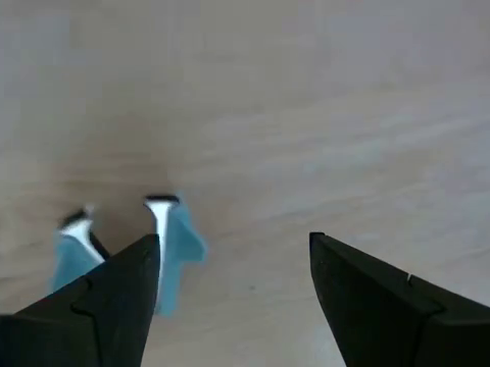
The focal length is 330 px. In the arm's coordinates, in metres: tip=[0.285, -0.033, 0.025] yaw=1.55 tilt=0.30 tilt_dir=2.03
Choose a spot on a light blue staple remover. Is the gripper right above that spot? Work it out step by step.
Light blue staple remover: at (169, 245)
Where the gripper would land: (207, 216)
Error right in the picture ≈ -0.017 m
Error up in the picture ≈ -0.009 m
Picture right, in the arm's axes = (cos(yaw), sin(yaw)) = (cos(1.55), sin(1.55)) = (0.021, 1.000)
Picture up, in the arm's axes = (-sin(yaw), cos(yaw)) = (-1.000, 0.021)
Move = error right · picture right + error up · picture up = -0.017 · (0.021, 1.000) + (-0.009) · (-1.000, 0.021) = (0.009, -0.017) m
Goal = tip + move = (0.285, -0.033) + (0.009, -0.017) = (0.294, -0.050) m
Distance to move = √(0.009² + (-0.017)²) = 0.019 m
Lined up (within 0.02 m)? 0.019 < 0.02, so yes
